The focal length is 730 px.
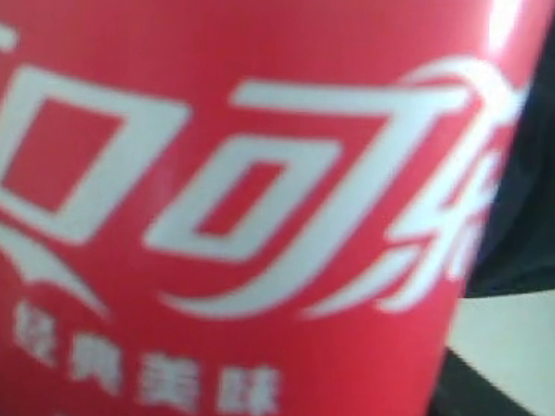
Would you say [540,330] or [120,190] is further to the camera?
[540,330]

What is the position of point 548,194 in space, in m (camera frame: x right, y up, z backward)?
(0.082, 0.005, -0.238)

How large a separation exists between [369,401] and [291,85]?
0.034 m

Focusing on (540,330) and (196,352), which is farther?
(540,330)

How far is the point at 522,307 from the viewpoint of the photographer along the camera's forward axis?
17.21 inches

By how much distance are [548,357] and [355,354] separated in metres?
0.437

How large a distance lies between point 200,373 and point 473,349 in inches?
14.64

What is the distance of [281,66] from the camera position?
0.162 feet

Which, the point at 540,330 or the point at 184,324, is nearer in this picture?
the point at 184,324

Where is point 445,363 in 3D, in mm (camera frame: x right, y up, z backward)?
(20, -19, -96)

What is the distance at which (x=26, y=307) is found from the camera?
6.3 cm

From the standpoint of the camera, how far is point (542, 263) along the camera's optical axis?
0.262 m

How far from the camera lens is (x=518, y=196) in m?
0.236

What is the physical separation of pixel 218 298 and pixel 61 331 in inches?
0.59

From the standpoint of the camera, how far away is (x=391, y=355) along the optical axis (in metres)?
0.070

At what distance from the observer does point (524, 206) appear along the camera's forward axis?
0.787 feet

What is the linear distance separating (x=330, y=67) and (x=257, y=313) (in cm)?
2.0

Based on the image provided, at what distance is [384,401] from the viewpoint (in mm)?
73

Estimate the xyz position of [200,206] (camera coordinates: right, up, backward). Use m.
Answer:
(-0.006, 0.000, -0.053)

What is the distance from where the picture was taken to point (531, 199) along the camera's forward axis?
0.784ft
